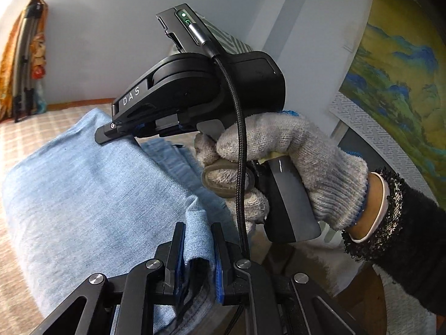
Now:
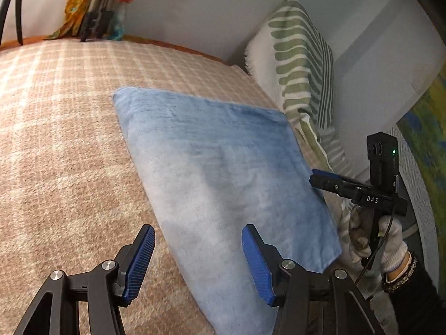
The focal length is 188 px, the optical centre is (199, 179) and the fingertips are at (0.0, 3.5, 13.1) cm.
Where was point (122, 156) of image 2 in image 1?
[0, 231]
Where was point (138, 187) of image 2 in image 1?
[9, 252]
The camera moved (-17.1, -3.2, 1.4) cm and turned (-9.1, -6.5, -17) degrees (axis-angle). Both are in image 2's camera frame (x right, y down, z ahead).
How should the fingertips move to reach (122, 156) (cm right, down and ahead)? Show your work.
In image 1: (0, 231)
Lens distortion: too large to triangulate
Depth by eye ≈ 20.6 cm
Right of the camera ≈ -9.0 cm
Down from the camera ≈ -2.7 cm
Offset = (right, down, depth) - fingertips = (-9.0, -2.7, 20.6) - (0.0, 3.5, 13.1) = (-9.0, -6.2, 7.5) cm
If I closed now, would that point be between the fingertips? no
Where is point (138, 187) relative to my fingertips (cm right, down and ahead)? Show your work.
In image 1: (9, 252)
Lens distortion: too large to triangulate
Depth by eye ≈ 19.4 cm
Right of the camera ≈ -6.5 cm
Down from the camera ≈ 0.8 cm
Offset = (right, down, depth) - fingertips = (-6.5, 0.8, 19.4) - (0.0, 3.5, 13.1) = (-6.5, -2.7, 6.3) cm
If I closed now, would that point be between the fingertips? no
